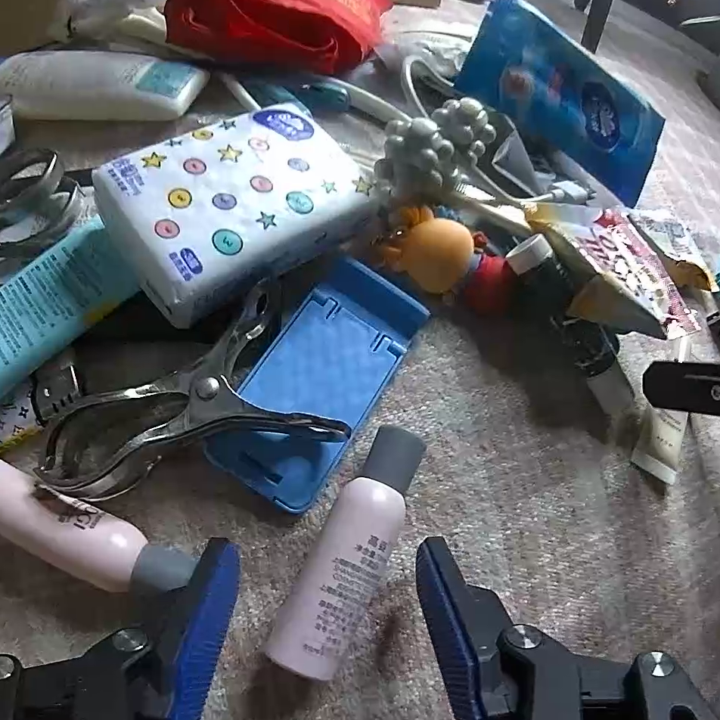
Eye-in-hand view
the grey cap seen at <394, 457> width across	1.3 cm
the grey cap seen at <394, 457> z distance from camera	11.8 cm
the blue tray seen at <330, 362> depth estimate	12.6 cm
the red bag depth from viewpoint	14.4 cm
